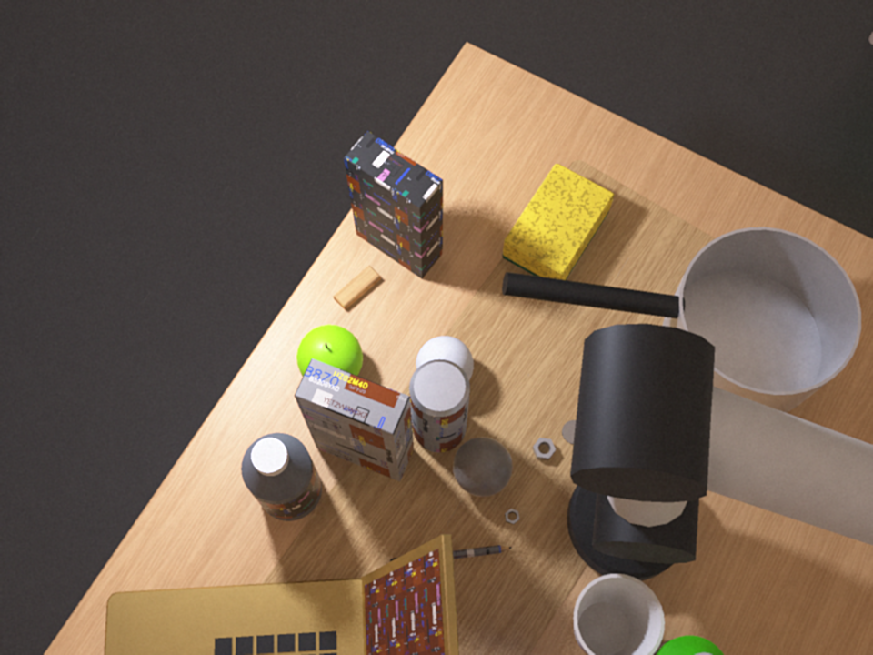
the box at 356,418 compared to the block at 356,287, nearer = the box
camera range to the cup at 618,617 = 96 cm
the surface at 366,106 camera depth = 197 cm
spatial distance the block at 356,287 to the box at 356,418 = 25 cm
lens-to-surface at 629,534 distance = 84 cm
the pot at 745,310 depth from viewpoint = 107 cm
